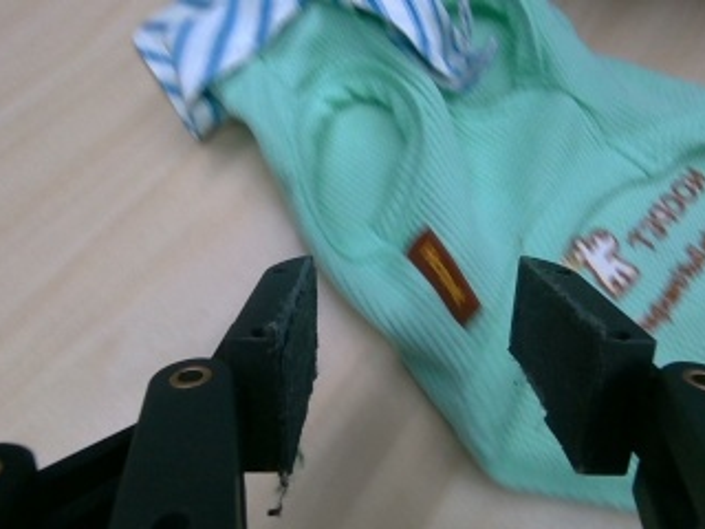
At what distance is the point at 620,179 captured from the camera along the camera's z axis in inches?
6.99

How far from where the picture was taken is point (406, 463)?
139 millimetres

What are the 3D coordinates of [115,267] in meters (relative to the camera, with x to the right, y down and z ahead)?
(-0.081, 0.001, 0.167)

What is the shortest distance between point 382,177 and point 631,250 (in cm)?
9.3

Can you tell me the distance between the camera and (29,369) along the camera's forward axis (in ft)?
0.506

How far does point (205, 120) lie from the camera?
0.598 feet

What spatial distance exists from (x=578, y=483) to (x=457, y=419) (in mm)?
39

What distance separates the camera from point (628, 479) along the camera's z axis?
0.124 metres

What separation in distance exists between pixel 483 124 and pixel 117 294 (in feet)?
0.488

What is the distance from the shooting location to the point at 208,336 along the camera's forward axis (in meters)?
0.157

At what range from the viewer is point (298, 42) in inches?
7.30

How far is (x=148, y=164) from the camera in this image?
0.185m

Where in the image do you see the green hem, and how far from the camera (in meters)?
[523, 166], 0.180 meters

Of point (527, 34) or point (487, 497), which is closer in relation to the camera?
point (487, 497)

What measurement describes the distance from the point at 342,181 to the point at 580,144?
3.75 inches

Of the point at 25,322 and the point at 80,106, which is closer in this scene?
the point at 25,322

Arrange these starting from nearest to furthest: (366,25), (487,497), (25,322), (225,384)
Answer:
(225,384) → (487,497) → (25,322) → (366,25)

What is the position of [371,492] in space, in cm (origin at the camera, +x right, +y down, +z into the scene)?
(0.6, 6.5, 13.7)
